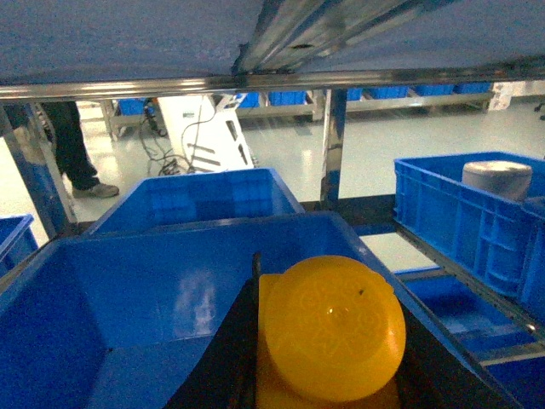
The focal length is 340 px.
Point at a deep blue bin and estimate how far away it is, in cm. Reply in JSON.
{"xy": [163, 200], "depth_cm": 84.8}
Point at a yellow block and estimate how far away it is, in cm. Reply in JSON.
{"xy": [273, 395], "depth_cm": 6.6}
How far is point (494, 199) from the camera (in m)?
0.553
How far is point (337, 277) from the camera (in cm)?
6.8
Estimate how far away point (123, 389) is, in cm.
41.7
